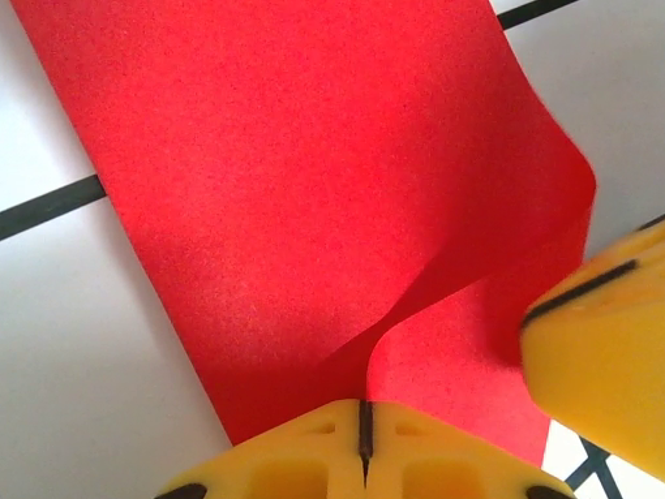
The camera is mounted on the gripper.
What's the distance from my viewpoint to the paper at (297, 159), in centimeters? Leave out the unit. 9.6
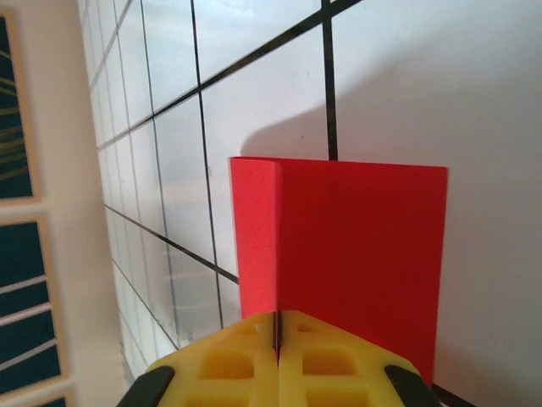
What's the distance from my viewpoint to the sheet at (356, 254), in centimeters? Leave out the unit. 8.9
